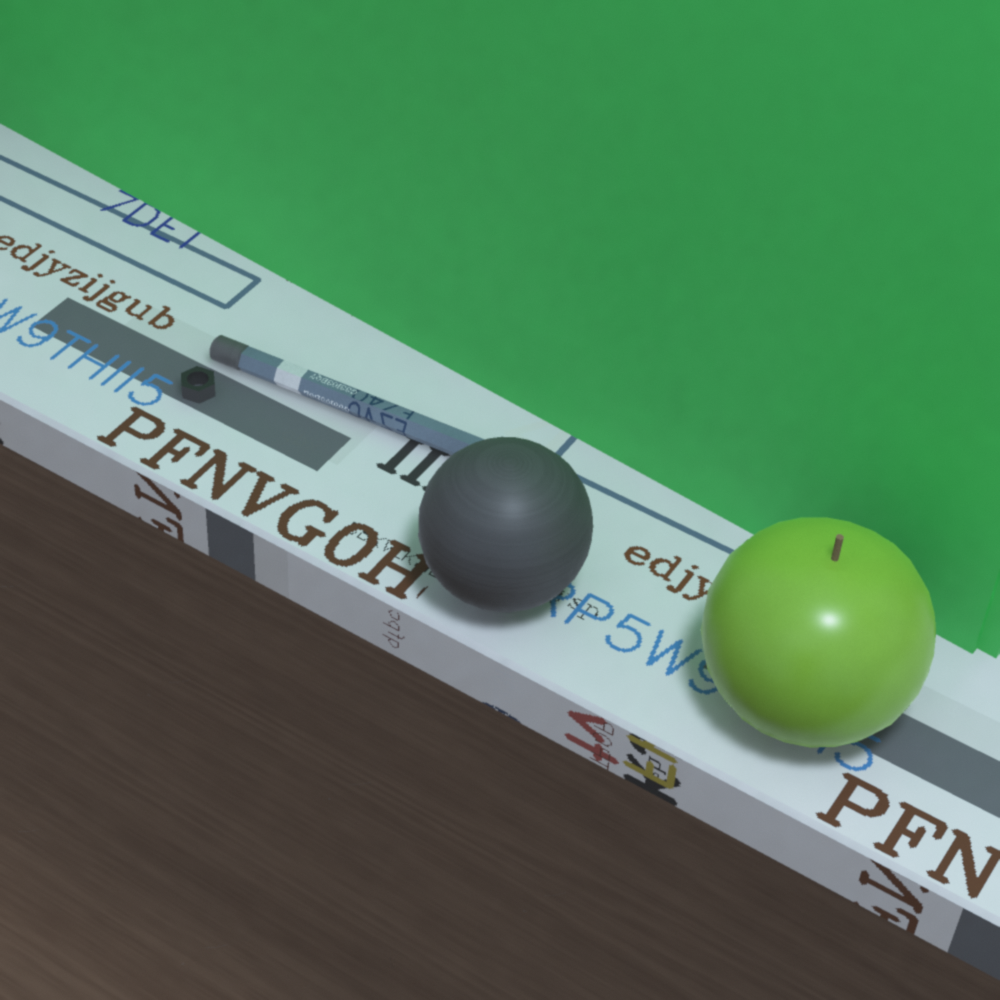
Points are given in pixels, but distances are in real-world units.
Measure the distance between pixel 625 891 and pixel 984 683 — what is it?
748 millimetres

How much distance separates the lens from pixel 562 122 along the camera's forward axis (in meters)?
0.736

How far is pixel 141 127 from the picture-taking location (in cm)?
88.8

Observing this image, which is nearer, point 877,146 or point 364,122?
point 877,146

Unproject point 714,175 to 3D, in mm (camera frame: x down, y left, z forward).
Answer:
(-107, -71, 707)

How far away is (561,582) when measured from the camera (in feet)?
2.418

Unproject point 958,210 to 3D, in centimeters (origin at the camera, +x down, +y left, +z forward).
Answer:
(-8.8, -14.0, 65.3)

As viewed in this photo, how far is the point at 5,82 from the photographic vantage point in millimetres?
931

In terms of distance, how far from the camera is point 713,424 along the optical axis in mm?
775

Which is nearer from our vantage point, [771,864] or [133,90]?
[133,90]

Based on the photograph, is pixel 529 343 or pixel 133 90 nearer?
pixel 529 343

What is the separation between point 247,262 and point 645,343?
20.2cm

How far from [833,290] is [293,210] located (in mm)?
250

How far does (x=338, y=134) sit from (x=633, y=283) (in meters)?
0.136

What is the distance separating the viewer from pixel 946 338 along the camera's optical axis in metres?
0.685

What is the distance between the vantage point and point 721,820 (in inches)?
28.79

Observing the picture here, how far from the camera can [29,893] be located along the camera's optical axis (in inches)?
56.73
